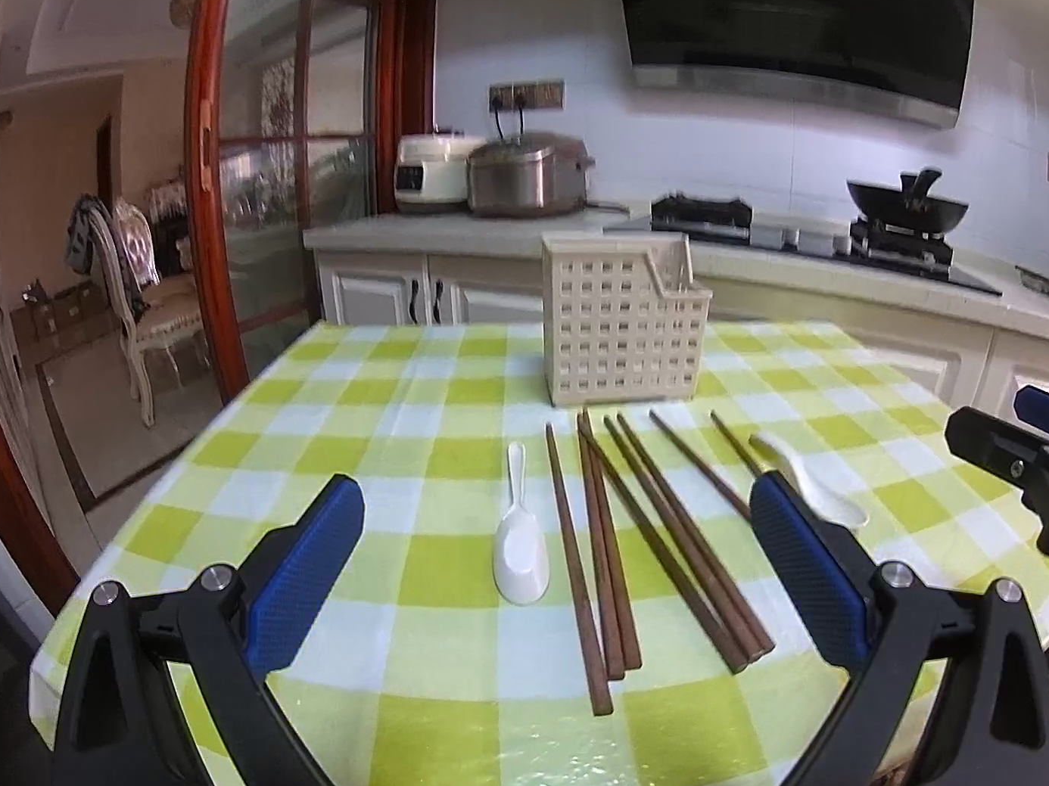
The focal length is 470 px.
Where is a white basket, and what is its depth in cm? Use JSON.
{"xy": [624, 305], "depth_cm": 39.9}
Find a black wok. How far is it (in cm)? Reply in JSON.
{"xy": [910, 209], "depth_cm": 68.6}
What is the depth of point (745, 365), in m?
0.520
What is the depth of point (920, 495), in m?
0.278
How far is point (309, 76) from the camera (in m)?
1.081
